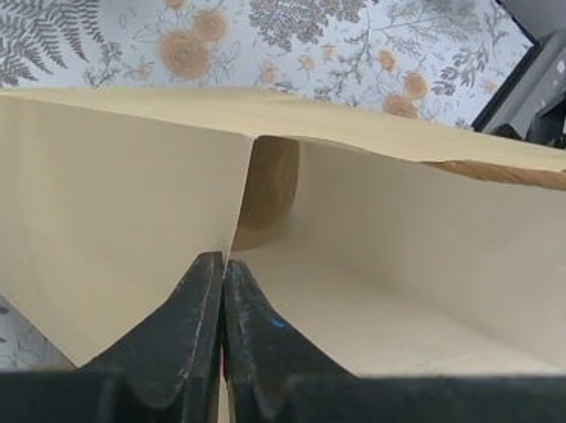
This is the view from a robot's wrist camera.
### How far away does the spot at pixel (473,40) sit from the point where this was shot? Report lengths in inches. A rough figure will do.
It's roughly 27 inches from the lens.

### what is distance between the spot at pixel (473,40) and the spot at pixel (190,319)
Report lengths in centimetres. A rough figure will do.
Somewhere around 65 centimetres.

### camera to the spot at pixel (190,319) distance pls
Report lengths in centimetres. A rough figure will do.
Its depth is about 10 centimetres.

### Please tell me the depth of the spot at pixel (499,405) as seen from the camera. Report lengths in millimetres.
34 millimetres from the camera.

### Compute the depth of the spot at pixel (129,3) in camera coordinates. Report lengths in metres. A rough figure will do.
Roughly 0.49 metres from the viewpoint.

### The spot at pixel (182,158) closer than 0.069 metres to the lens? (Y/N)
N

